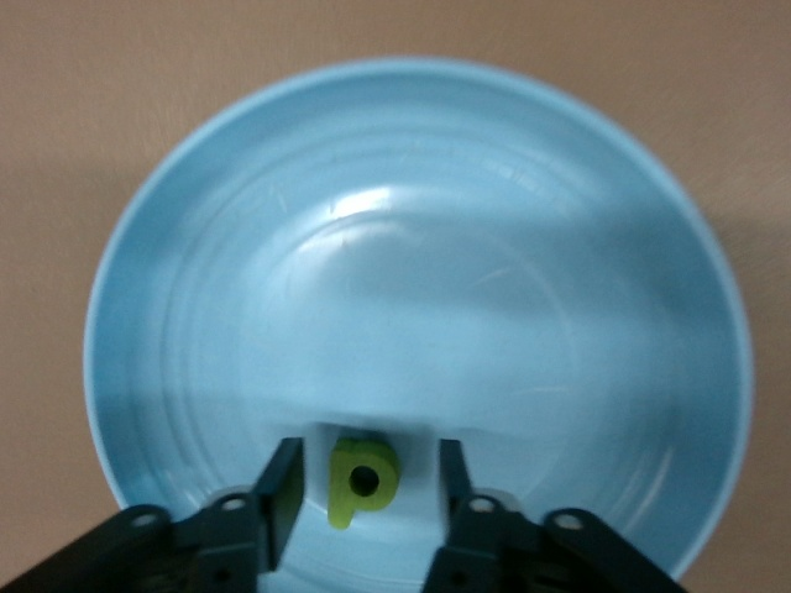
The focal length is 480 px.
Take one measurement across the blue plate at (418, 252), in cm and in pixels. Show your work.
True size ≈ 19.0 cm
Edge pixels: (87, 340), (742, 310)
Apparent size = √((742 − 87)² + (340 − 310)²) = 656 px
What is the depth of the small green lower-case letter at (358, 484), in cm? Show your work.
True size ≈ 2.3 cm
Edge pixels: (330, 483), (396, 486)
Apparent size = √((396 − 330)² + (486 − 483)²) = 66 px
Distance = focal length × true size / apparent size = 480 × 2.3 / 66 = 16.7 cm
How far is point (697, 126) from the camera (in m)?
0.145
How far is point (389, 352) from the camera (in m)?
0.163
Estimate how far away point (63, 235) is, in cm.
16.9
